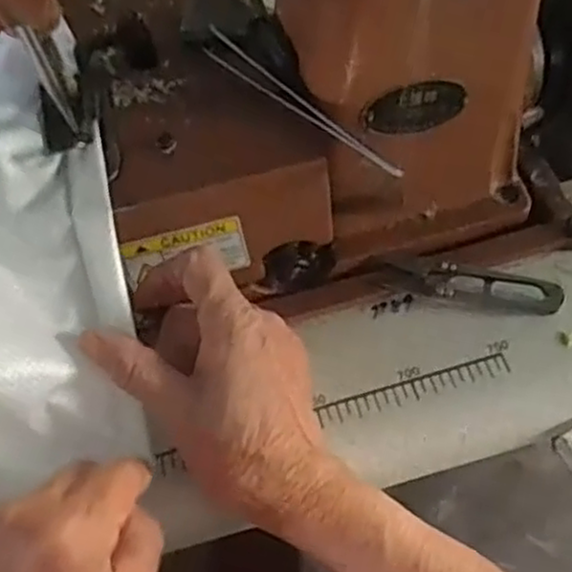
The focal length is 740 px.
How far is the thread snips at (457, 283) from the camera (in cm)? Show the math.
Opposite edges: (375, 265), (563, 302)
True size across the view ~ 10.6 cm
Size in pixels = sqrt((563 - 375)**2 + (302 - 265)**2) = 192 px
Distance from the camera = focal length * true size / size in pixels = 740 * 10.6 / 192 = 40.9 cm
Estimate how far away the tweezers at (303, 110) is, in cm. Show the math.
Opposite edges: (208, 29), (401, 177)
True size across the view ~ 11.7 cm
Size in pixels = sqrt((401 - 208)**2 + (177 - 29)**2) = 243 px
Distance from the camera = focal length * true size / size in pixels = 740 * 11.7 / 243 = 35.6 cm
